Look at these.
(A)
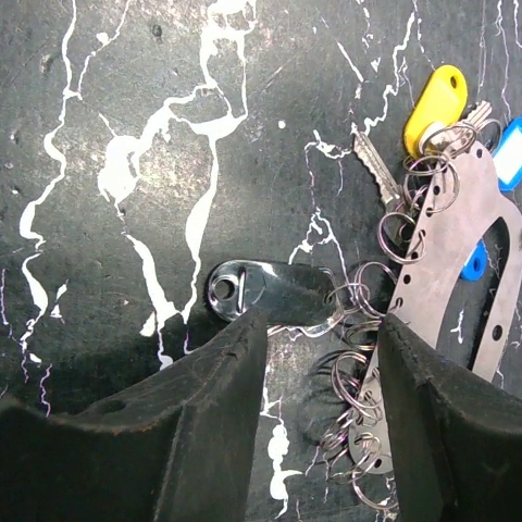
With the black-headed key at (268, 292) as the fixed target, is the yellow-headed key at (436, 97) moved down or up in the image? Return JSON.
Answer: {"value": "down"}
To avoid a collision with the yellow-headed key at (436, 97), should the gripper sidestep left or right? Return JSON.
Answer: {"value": "left"}
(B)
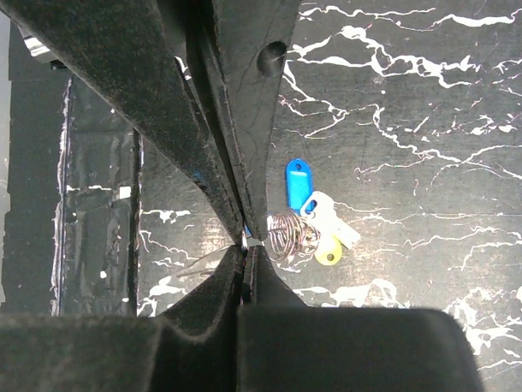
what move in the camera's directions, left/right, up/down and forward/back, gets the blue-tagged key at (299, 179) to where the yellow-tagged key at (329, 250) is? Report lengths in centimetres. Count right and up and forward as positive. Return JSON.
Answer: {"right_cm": 2.5, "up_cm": -5.8, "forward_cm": 0.2}
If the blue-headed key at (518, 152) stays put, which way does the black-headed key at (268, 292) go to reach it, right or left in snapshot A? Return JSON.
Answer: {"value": "right"}
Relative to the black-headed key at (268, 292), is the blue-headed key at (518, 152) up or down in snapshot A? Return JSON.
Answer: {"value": "up"}
